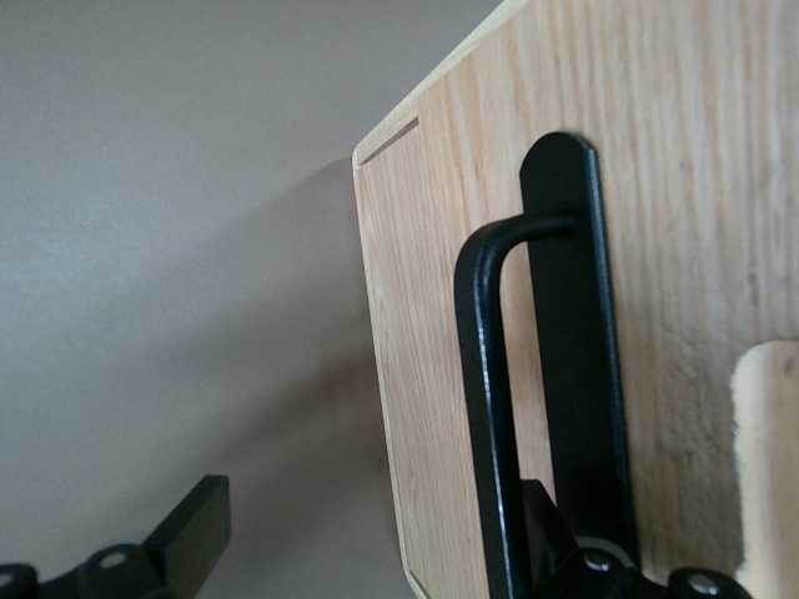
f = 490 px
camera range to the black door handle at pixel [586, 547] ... 4.1 inches
